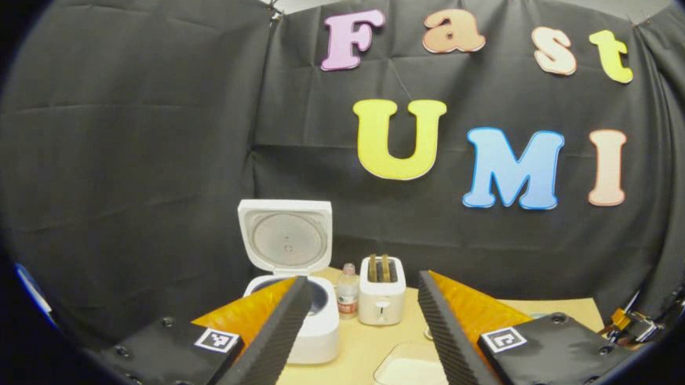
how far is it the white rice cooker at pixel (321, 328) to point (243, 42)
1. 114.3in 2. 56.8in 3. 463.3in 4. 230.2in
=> 2
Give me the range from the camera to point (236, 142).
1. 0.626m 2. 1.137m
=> 2
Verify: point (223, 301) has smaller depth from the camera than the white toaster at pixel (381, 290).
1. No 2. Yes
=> 1
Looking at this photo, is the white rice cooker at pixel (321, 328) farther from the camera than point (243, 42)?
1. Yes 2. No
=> 2
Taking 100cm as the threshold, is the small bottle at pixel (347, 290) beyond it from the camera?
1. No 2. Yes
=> 1
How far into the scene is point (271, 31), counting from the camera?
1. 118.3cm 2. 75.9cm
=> 1
